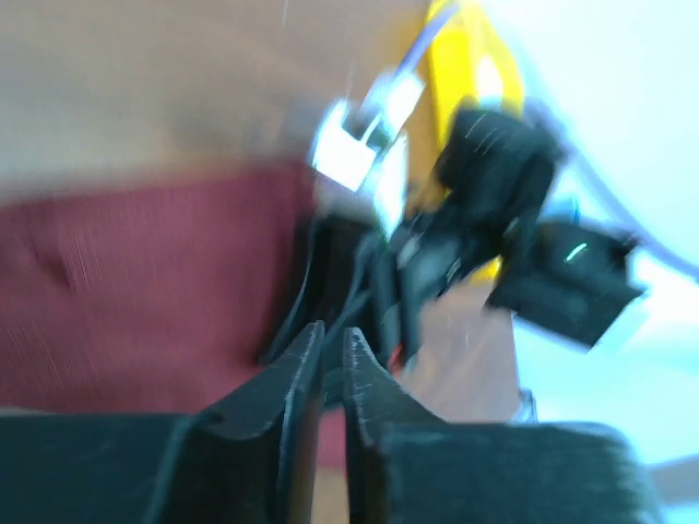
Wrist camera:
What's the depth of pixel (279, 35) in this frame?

Around 28.6 centimetres.

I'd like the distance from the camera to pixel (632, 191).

Around 68.3 centimetres.

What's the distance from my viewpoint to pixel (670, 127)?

Around 65.0 centimetres.

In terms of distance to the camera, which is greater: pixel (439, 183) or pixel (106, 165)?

Pixel (439, 183).

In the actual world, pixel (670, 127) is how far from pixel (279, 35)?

Around 65.1 centimetres.

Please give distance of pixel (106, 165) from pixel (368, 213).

Around 12.1 centimetres.

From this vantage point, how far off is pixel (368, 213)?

Around 21.5 centimetres.

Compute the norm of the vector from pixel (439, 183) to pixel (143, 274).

Around 17.7 centimetres.

